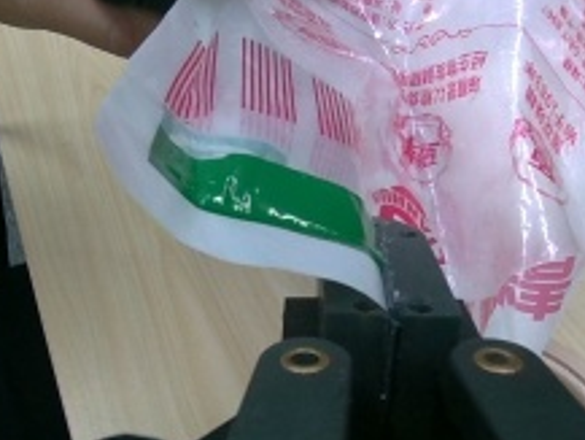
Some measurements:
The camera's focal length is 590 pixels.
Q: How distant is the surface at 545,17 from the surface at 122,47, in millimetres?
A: 121
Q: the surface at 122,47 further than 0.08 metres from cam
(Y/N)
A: Y
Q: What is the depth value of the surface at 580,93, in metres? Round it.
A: 0.15
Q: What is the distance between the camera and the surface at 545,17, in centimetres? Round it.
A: 14
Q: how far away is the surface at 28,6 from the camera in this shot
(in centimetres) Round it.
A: 18
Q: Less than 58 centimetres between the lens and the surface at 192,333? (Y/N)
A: Y
